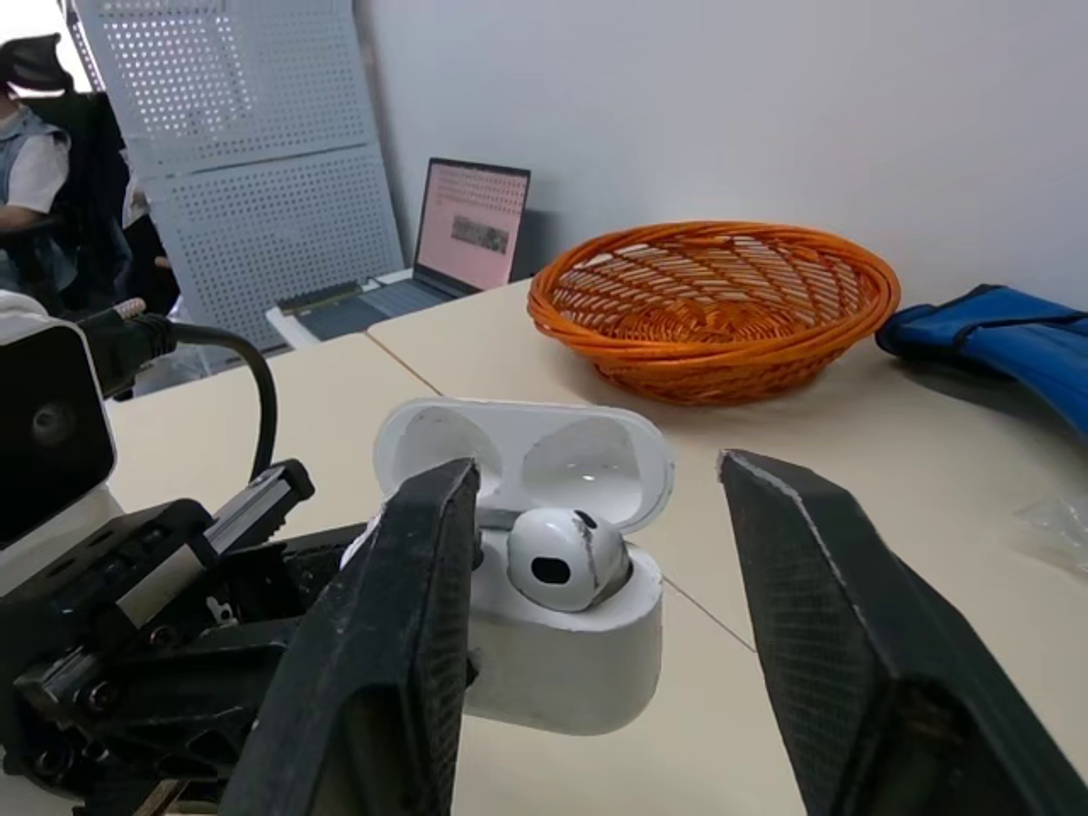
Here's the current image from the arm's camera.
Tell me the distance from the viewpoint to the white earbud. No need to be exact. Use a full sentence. The white earbud is at a depth of 10 cm.
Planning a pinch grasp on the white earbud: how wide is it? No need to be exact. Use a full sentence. The true width of the white earbud is 2 cm.
